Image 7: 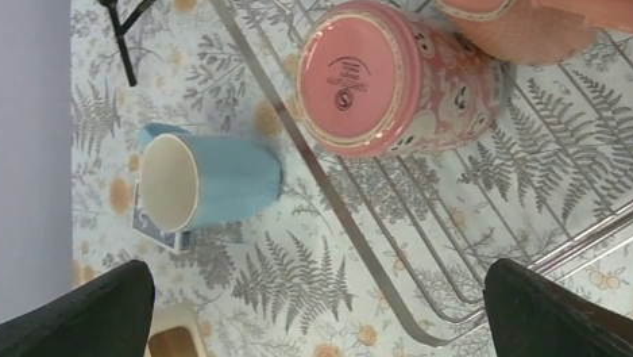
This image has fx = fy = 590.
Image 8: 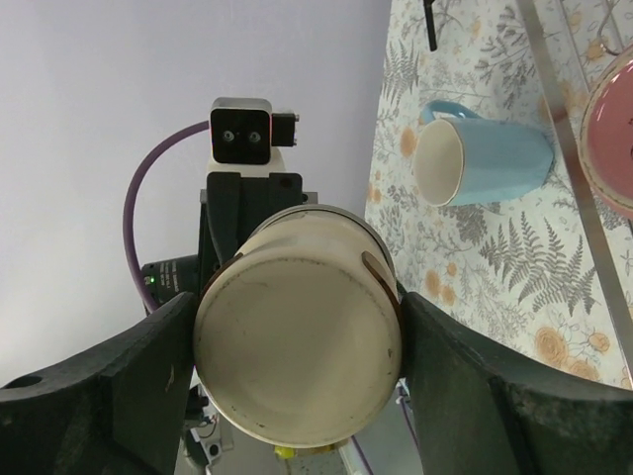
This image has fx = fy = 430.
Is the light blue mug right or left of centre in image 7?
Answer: Left
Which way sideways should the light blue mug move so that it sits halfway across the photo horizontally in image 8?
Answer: Left
